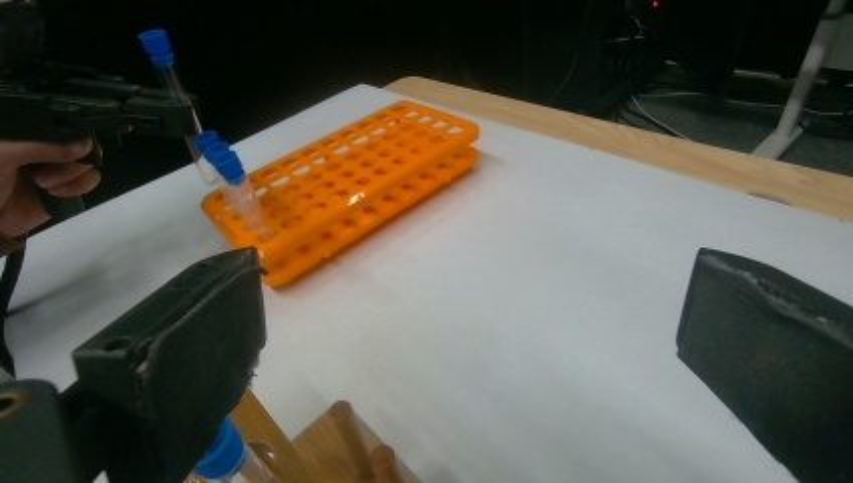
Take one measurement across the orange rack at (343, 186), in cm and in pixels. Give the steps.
Actual span ~ 23.8 cm
Opposite edges: (234, 245), (473, 125)
Apparent span = sqrt((473 - 234)**2 + (245 - 125)**2) = 267 px
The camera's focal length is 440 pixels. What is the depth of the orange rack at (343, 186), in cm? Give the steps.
Distance = focal length * actual span / apparent span = 440 * 23.8 / 267 = 39.2 cm
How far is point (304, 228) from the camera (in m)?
0.34
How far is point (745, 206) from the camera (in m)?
0.34
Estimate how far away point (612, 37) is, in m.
1.62
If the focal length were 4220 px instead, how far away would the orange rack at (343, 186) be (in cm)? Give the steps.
Distance = focal length * actual span / apparent span = 4220 * 23.8 / 267 = 376.2 cm
